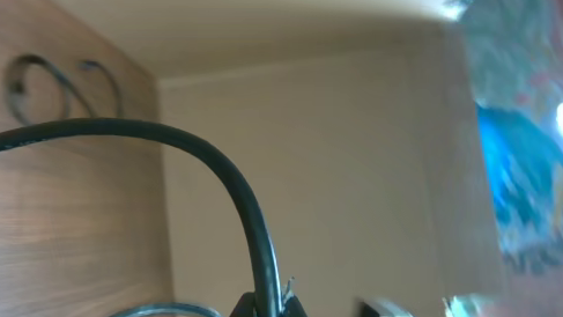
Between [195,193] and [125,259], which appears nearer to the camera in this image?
[125,259]

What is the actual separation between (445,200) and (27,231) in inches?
32.38

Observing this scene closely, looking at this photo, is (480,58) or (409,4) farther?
(480,58)

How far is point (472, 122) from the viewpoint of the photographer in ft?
2.903

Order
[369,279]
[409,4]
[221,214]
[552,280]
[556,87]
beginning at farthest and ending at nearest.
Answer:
[556,87]
[552,280]
[221,214]
[369,279]
[409,4]

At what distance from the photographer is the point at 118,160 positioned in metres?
0.757

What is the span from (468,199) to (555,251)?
161.8 cm

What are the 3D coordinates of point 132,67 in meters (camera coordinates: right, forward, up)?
(-0.346, 0.869, 0.209)

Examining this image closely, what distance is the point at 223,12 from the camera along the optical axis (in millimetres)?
726

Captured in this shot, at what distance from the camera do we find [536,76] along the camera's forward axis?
2.198 metres

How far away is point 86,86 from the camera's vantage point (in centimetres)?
68.1

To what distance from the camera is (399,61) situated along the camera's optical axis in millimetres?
921

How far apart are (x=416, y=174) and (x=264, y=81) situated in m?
0.436

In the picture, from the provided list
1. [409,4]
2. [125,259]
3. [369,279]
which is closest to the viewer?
[125,259]

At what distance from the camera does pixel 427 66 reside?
2.990 ft

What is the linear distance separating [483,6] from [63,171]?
2.495 metres

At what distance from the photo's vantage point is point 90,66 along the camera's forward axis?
0.707 m

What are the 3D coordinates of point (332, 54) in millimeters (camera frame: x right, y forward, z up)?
(125, 946, 255)

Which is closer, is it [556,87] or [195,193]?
[195,193]

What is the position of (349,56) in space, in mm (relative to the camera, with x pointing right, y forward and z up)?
(167, 940, 250)

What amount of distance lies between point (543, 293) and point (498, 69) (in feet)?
4.172

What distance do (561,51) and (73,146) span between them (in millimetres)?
2578

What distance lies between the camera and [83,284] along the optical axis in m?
0.598
